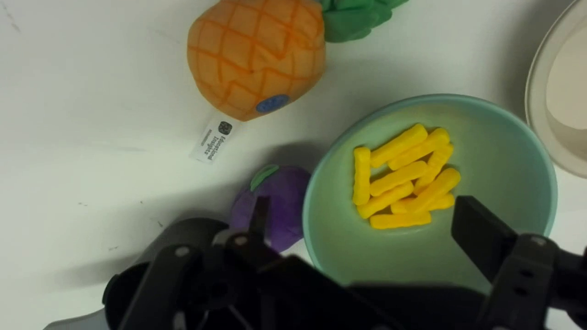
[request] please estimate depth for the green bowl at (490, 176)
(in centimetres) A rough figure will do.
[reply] 27 centimetres
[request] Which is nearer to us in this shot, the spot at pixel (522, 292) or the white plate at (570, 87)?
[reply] the spot at pixel (522, 292)
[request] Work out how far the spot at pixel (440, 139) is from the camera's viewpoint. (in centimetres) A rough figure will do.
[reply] 27 centimetres
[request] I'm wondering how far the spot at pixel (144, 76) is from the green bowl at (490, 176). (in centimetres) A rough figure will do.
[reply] 30 centimetres
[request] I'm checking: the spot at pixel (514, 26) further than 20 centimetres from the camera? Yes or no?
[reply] yes
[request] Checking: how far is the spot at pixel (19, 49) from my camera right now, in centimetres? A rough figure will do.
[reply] 28 centimetres
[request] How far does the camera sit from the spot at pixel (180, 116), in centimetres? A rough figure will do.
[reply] 30 centimetres
